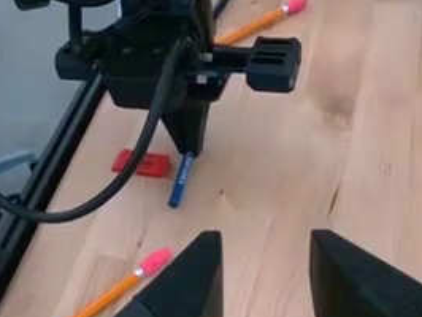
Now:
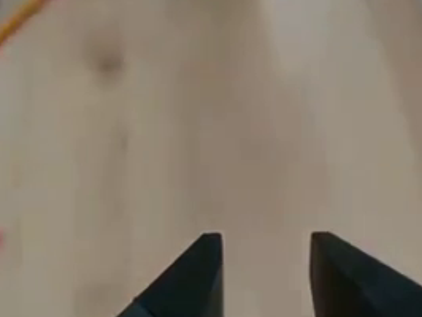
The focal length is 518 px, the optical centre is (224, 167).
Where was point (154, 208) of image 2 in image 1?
hidden
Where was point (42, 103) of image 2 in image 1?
[253, 127]
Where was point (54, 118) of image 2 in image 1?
[262, 147]
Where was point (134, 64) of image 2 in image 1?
[365, 115]
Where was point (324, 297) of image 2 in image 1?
on the gripper
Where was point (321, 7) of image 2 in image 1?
out of view
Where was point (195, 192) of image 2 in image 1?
hidden
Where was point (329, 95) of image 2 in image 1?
out of view
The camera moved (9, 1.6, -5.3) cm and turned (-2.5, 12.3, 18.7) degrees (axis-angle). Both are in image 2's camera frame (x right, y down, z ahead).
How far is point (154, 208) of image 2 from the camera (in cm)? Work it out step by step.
Match in image 1: hidden, so can't triangulate
Estimated depth: about 42.4 cm
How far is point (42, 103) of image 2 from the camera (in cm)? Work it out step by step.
Match in image 1: (253, 127)
Lens distortion: small
Without the rotation = (253, 127) rotated by (2.5, -12.3, -18.7) degrees = (124, 115)
Parallax in x = 124 - 42 = 82 px
Pixels from centre = 124 - 224 = -100 px
Depth = (focal length * move right - pixels from centre * move ahead) / parallax = (518 * 9 - (-100) * (-5.3)) / 82 = (4662 - 530) / 82 = 4132 / 82 = 50.4 cm
